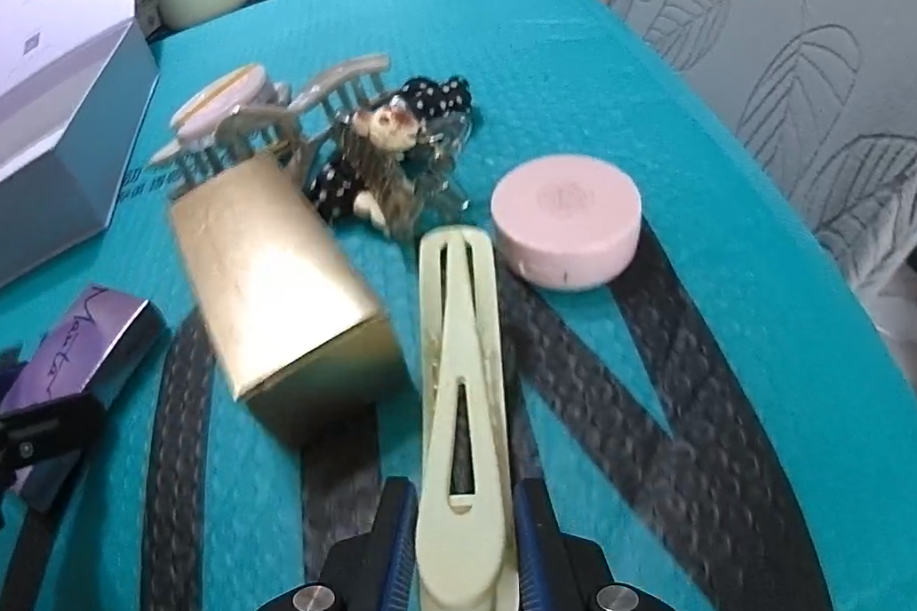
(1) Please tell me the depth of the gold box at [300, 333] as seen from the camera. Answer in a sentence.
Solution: The camera is 13 centimeters from the gold box at [300, 333].
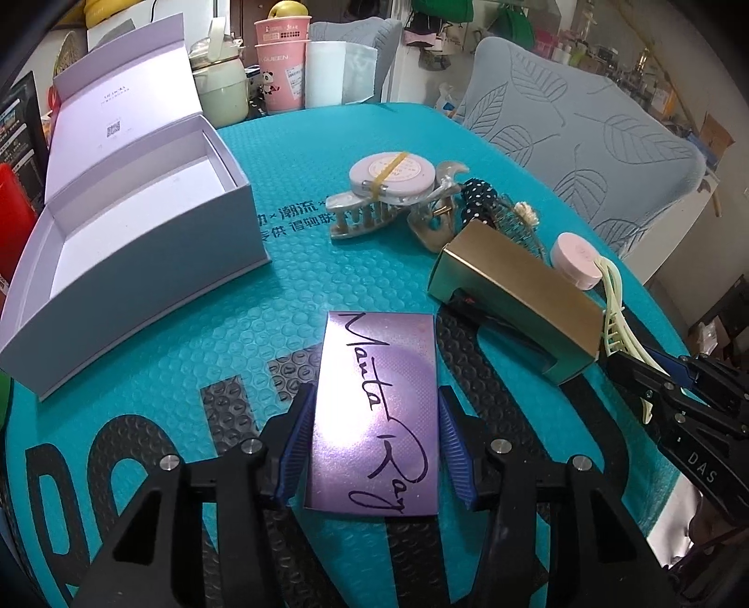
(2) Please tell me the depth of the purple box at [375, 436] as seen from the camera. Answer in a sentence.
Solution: The camera is 10 centimeters from the purple box at [375, 436].
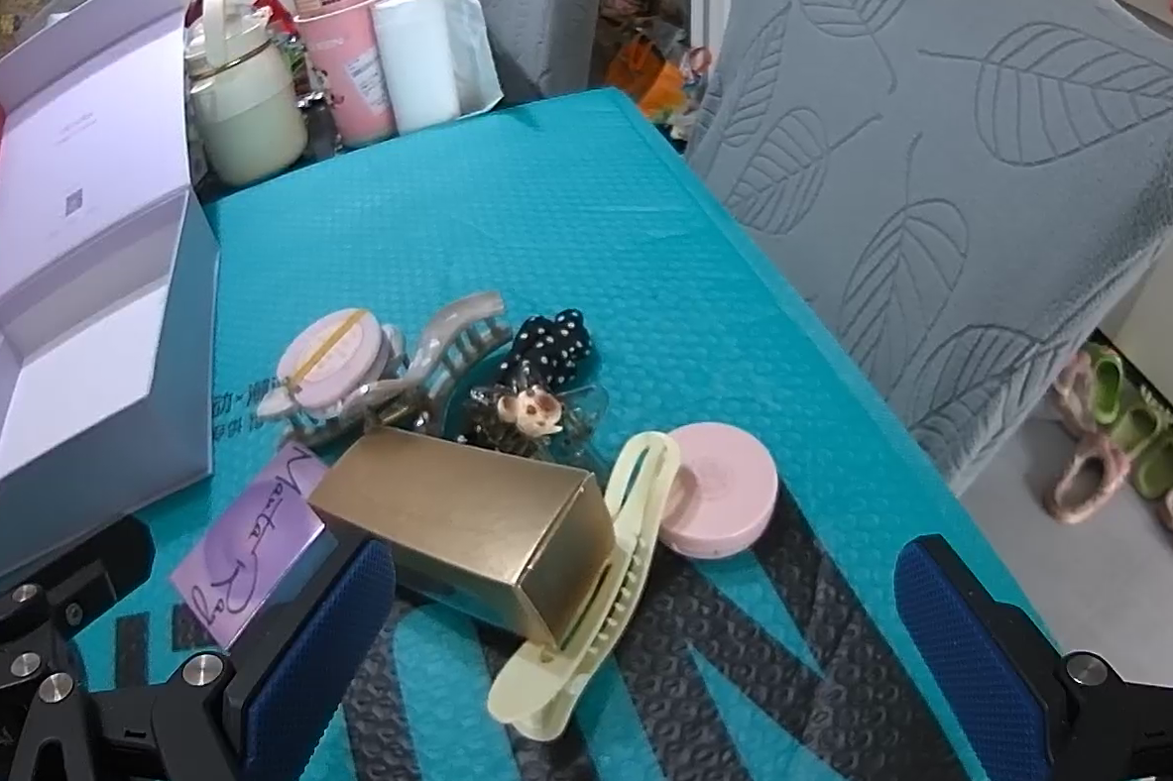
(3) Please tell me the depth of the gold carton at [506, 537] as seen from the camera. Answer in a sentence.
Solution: The camera is 16 centimeters from the gold carton at [506, 537].
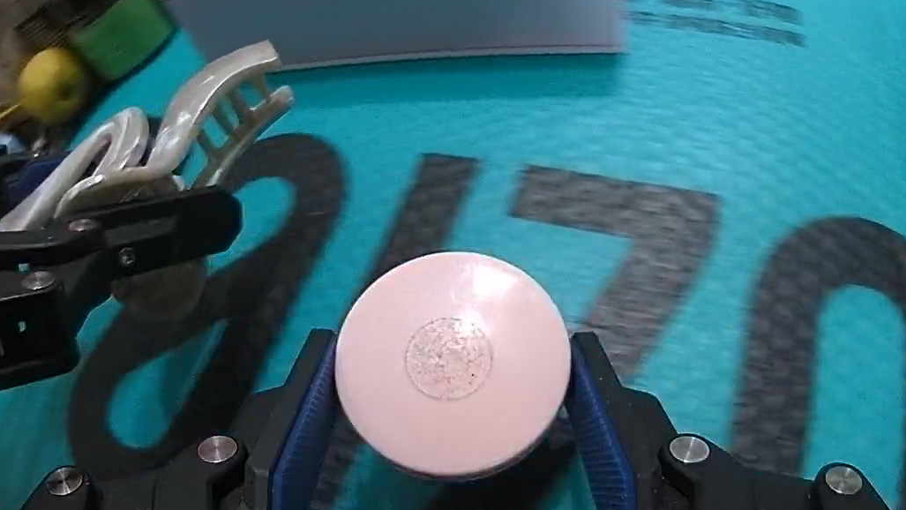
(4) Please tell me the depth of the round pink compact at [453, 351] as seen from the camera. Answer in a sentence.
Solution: The camera is 11 centimeters from the round pink compact at [453, 351].
